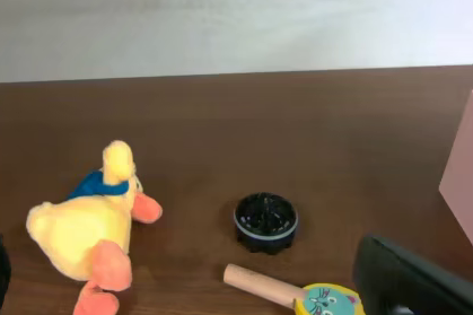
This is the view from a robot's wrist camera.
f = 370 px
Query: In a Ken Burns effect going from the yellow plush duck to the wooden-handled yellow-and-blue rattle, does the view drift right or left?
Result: Right.
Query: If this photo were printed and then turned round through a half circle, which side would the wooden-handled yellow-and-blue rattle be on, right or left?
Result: Left.
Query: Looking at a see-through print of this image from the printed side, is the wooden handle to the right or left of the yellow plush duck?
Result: Right.
